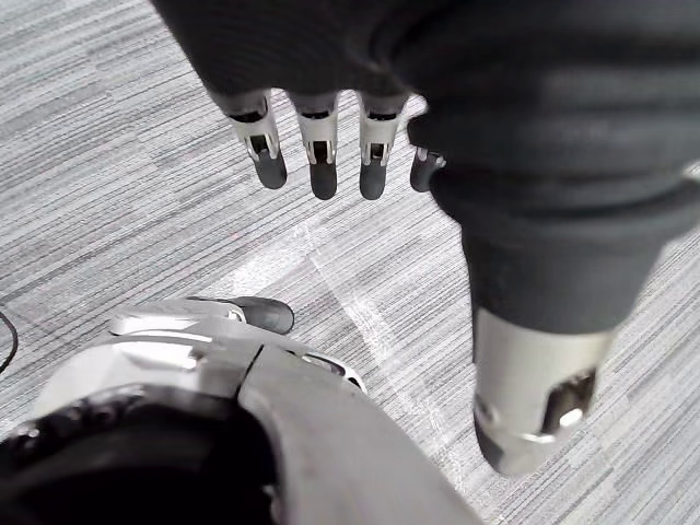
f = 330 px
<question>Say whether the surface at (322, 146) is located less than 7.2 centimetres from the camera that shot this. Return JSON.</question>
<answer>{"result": false}</answer>
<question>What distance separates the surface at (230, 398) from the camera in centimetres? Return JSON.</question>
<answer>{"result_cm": 15.8}</answer>
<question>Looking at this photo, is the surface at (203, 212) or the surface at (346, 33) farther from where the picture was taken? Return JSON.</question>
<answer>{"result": "surface at (203, 212)"}</answer>
